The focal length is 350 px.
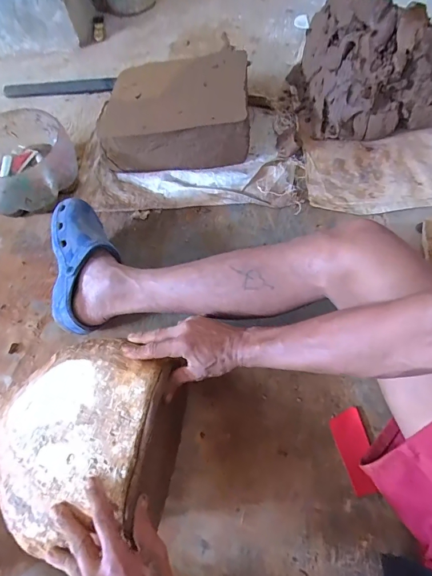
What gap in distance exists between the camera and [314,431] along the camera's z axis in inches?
20.77

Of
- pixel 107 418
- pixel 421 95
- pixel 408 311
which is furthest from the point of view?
pixel 421 95

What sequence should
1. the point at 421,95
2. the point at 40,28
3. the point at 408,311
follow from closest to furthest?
the point at 408,311 → the point at 421,95 → the point at 40,28

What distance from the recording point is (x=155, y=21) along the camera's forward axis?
118.8 cm

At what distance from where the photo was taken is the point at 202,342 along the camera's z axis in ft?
1.576

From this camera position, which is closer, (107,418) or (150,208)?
(107,418)

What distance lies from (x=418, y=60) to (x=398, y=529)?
80.6 cm

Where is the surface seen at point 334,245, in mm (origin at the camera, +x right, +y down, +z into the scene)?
(155, -56, 460)

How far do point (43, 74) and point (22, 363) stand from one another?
102.5 cm

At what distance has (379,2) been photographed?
678mm

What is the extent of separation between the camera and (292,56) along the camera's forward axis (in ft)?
3.338

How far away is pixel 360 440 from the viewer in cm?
51.8

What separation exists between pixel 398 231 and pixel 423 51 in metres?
0.347

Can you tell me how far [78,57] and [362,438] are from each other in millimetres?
1389

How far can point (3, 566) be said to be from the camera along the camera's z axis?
1.580 ft

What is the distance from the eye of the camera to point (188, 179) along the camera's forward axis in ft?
2.596

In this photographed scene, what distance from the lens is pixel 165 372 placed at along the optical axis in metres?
0.486

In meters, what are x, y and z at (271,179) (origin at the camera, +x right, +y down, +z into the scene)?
(0.121, -0.238, 0.770)

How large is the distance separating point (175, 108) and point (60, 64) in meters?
0.688

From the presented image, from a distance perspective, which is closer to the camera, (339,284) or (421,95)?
(339,284)

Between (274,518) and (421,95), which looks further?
(421,95)

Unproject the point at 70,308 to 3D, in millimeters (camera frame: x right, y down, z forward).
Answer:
(-247, 34, 598)

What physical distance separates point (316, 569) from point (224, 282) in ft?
1.291
